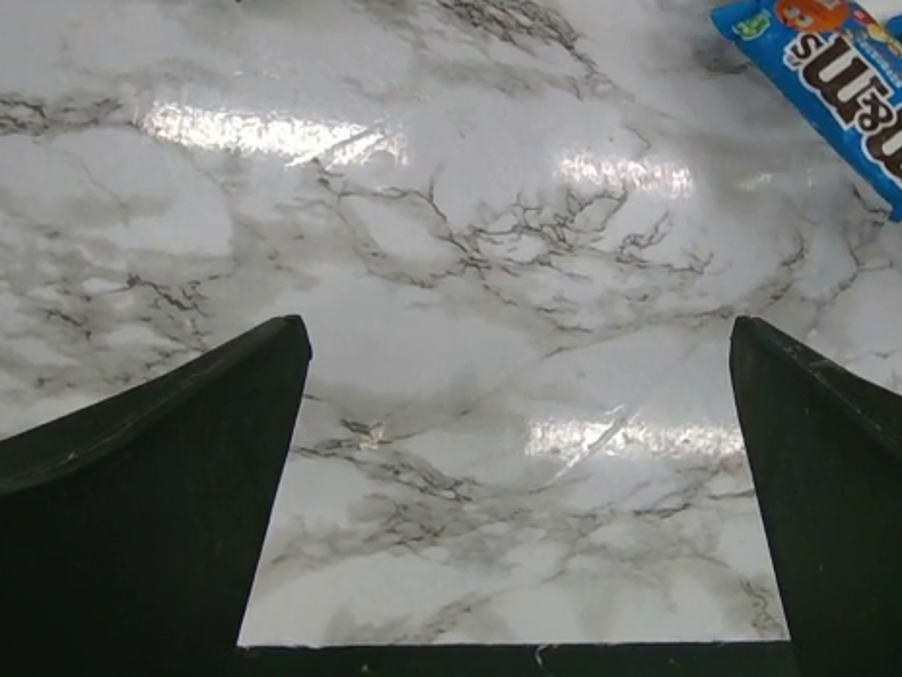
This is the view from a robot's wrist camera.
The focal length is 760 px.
**Question:** Approach-axis distance from fingertips to the blue packet seen at x=895, y=117, please. Use m.
**Answer:** 0.158m ahead.

**Question:** Is the tool tip left of the blue packet seen at x=895, y=117?
**Answer:** yes

